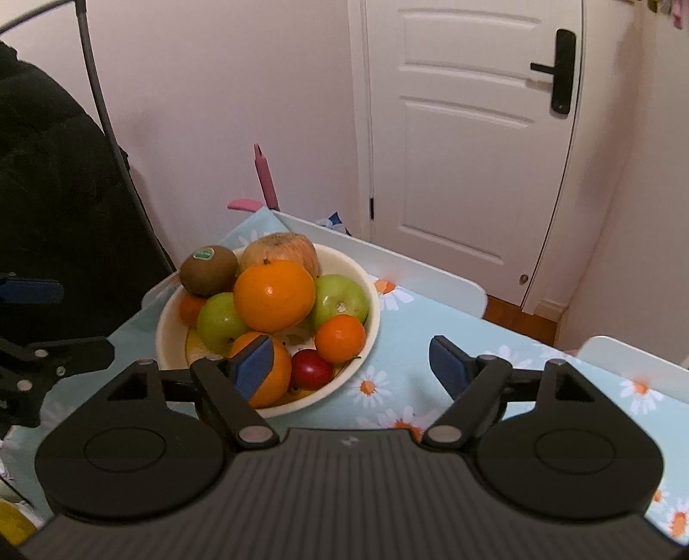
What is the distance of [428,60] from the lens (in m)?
0.917

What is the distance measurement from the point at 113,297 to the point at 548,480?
65.7 centimetres

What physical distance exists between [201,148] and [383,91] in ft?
2.358

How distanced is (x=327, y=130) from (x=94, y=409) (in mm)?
1189

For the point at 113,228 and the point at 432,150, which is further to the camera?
the point at 432,150

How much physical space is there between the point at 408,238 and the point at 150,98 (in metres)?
1.159

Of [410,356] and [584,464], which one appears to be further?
[410,356]

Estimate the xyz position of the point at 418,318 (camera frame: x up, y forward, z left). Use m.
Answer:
(-0.050, 0.292, -0.066)

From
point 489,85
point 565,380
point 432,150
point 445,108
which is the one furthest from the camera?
point 432,150

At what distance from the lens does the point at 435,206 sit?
1.247m

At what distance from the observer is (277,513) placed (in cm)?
3.7

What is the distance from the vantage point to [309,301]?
0.223m

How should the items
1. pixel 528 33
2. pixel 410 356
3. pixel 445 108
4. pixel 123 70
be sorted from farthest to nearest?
pixel 445 108, pixel 528 33, pixel 123 70, pixel 410 356

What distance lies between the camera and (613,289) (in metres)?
0.600

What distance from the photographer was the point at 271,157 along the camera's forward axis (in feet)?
3.133

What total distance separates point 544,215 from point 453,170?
375 millimetres

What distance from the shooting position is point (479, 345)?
0.261 meters

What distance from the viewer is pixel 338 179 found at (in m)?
1.284

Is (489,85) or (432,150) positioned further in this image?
(432,150)

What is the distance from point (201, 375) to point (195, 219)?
0.824m

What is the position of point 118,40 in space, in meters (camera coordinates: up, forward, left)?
(0.478, 0.423, 0.489)

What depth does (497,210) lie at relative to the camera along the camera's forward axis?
1.087m

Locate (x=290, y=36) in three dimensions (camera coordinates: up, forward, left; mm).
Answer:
(706, 801, 177)
